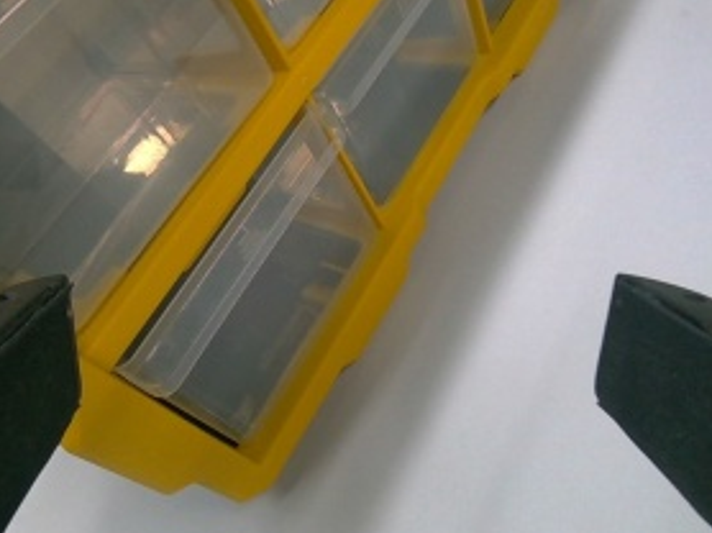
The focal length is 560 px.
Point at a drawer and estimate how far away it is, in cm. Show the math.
Pixel: (244, 336)
Endpoints: (180, 407), (344, 178)
Size in the image = √((344 − 180)² + (407 − 178)²) = 282 px
Actual size ≈ 11.2 cm
Distance from the camera = focal length × actual size / size in the image = 560 × 11.2 / 282 = 22.2 cm
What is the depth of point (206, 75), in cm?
17.9
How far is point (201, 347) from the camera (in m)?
0.18
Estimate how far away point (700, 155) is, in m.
0.23
